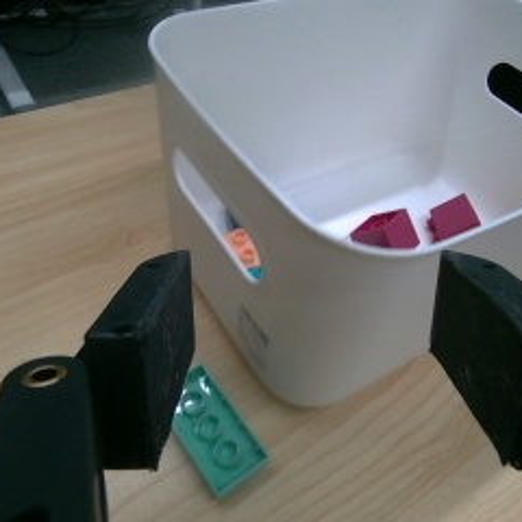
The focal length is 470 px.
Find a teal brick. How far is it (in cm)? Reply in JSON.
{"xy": [216, 429], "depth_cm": 24.8}
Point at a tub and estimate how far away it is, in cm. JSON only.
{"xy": [351, 294], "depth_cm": 16.9}
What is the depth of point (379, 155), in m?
0.408
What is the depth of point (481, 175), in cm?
37.6
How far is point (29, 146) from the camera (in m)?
0.381
